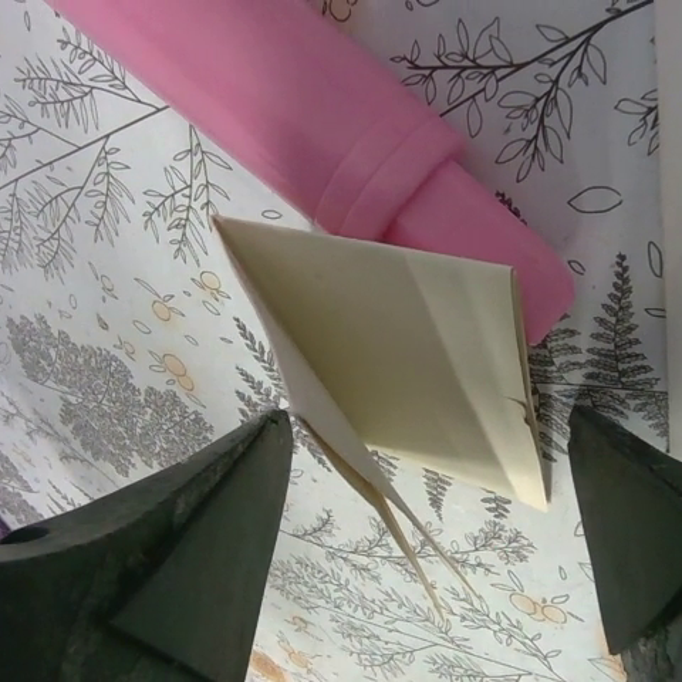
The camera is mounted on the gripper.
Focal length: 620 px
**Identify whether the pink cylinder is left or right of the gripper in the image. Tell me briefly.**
The pink cylinder? left.

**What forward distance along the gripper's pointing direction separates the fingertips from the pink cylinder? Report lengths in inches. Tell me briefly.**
Close to 0.8 inches.

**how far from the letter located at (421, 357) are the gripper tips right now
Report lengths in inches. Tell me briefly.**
Looks like 1.1 inches.

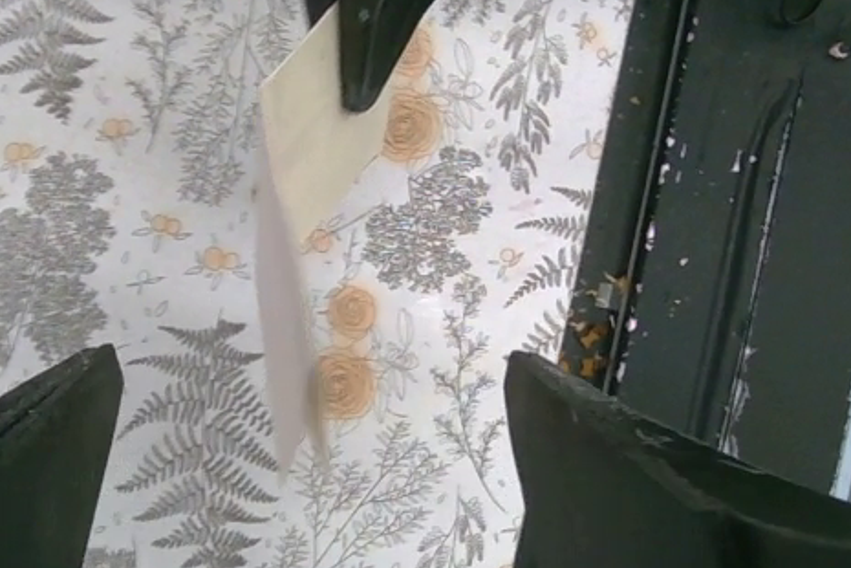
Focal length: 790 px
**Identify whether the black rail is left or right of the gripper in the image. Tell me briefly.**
The black rail? right.

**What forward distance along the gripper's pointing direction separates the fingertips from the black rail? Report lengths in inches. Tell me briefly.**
Close to 8.7 inches.

